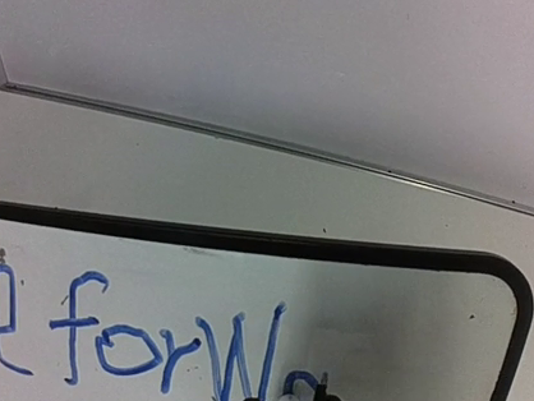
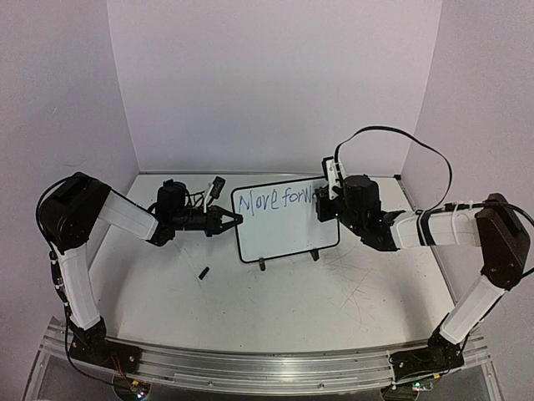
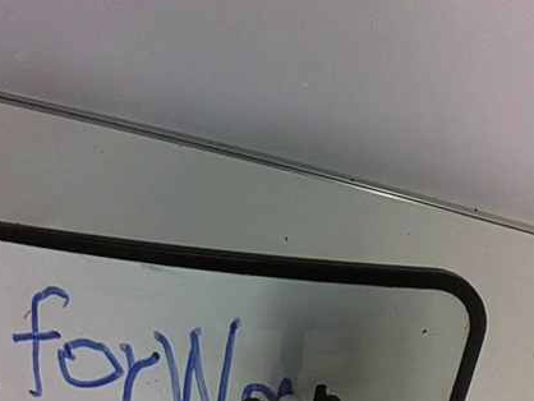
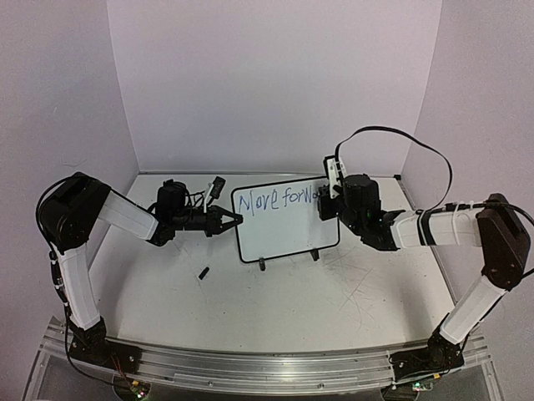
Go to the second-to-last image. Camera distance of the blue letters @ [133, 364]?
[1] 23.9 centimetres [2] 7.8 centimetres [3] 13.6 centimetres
3
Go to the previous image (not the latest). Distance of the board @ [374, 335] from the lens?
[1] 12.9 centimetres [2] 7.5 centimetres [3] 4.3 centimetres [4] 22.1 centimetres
1
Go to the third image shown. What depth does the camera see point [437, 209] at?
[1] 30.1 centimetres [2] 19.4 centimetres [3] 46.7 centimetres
3
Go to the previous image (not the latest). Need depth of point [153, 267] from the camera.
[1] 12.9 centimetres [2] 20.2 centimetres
1
